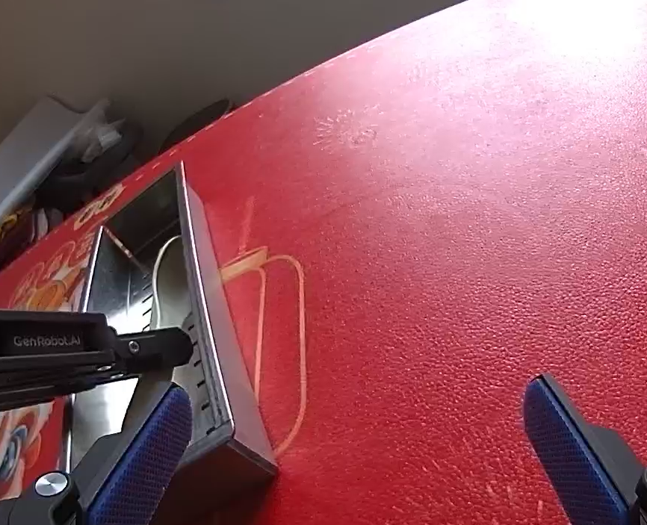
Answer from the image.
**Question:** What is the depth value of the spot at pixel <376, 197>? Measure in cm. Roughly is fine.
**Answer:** around 26 cm

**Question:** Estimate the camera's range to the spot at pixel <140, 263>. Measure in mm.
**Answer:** around 363 mm

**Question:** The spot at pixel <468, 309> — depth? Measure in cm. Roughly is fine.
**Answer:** around 18 cm

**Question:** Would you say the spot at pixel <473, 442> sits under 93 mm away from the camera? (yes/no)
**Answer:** no

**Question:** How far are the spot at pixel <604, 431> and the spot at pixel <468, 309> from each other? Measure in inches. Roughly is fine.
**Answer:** around 4 in

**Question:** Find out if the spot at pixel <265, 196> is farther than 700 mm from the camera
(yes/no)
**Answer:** no

